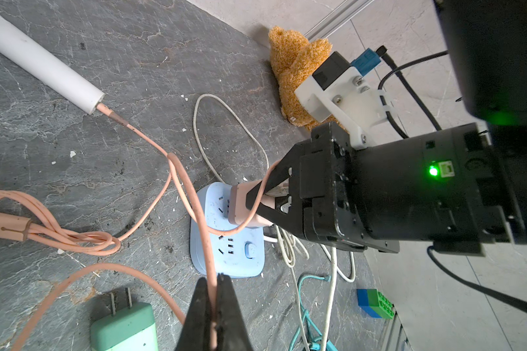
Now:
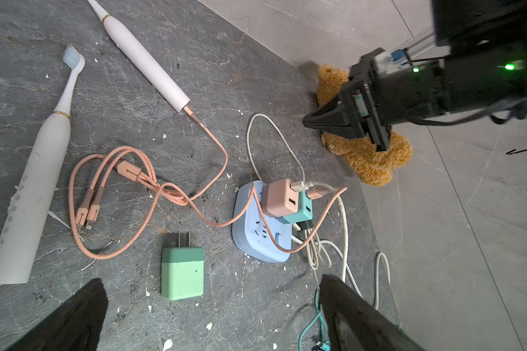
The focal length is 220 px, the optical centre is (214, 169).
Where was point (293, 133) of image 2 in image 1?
[251, 111]
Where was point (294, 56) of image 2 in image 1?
[240, 20]
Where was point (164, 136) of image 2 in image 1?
[72, 154]
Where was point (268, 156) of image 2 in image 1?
[225, 145]
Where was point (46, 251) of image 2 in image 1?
out of view
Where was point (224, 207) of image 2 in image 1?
[178, 228]
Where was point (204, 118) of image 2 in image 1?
[134, 114]
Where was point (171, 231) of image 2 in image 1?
[103, 291]
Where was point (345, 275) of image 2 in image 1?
[323, 255]
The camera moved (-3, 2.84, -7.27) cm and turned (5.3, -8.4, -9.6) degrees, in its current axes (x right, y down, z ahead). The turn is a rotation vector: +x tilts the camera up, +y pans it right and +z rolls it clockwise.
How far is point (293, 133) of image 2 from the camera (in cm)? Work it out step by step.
Match in image 1: (251, 111)
Lens distortion: small
Corrected for the turn = (251, 111) rotated by (-5.3, 8.4, 9.6) degrees = (292, 140)
Disparity in y = 140 - 133 = 7 px, too small to triangulate
Depth ≈ 50.1 cm
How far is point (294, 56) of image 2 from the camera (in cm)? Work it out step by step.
Match in image 1: (240, 20)
Lens distortion: small, but non-square pixels can throw off triangulation
Depth ≈ 60.9 cm
